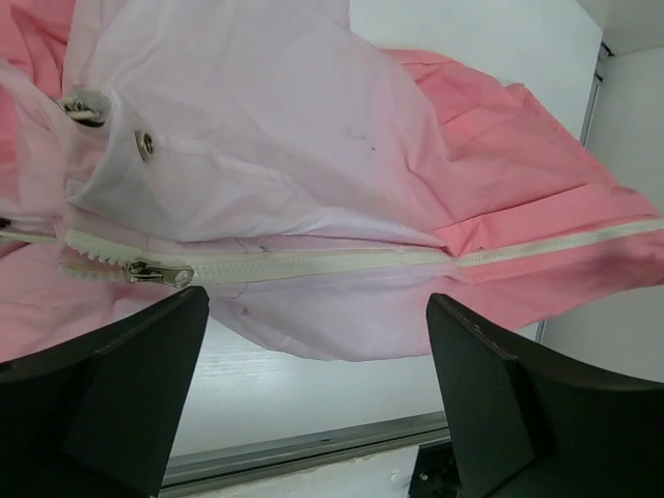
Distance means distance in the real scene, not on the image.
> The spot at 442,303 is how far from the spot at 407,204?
~24.6 centimeters
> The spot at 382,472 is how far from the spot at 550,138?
~48.0 centimeters
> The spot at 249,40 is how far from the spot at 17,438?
~28.6 centimeters
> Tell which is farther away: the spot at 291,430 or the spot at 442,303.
the spot at 291,430
